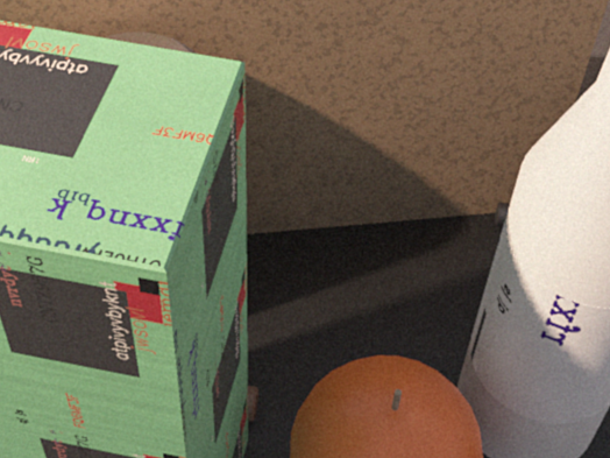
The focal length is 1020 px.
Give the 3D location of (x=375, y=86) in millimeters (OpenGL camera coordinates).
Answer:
(30, 60, -426)

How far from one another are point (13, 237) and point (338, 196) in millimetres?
267

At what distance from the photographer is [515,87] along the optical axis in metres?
0.438

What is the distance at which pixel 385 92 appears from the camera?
0.430 m

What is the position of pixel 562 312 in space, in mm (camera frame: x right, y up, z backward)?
(85, -28, -334)

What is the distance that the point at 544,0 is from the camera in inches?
15.86

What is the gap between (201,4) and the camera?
38.1cm

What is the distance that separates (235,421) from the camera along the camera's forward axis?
1.219 feet

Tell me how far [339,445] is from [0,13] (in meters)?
0.197

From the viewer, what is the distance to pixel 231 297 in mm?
310

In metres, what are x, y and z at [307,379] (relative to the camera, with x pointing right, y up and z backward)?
(0.001, -0.065, -0.439)

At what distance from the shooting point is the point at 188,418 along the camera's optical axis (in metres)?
0.276

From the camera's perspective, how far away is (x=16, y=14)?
373mm

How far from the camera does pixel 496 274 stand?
1.178 ft
